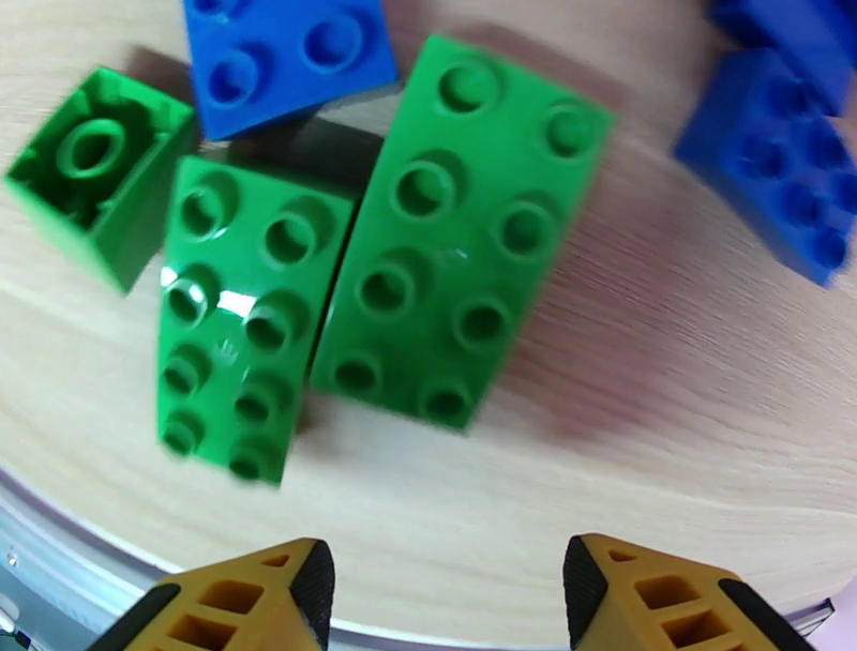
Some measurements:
If a push sent the wide green brick at [461, 237] sliding toward the blue brick at [284, 55], which direction would it head from the camera's viewpoint, left or right? Answer: left
When the narrow green brick at [236, 322] is pulled away from the wide green brick at [461, 237], which side of the narrow green brick at [236, 322] goes last, right or left? Answer: right
If air were blown at the narrow green brick at [236, 322] from the outside inward toward the photo's middle, which way would the narrow green brick at [236, 322] be pushed, left or right? Answer: right
Pushing a blind up over this picture from the bottom, which disappears first: the blue brick at [284, 55] or the narrow green brick at [236, 322]? Answer: the narrow green brick
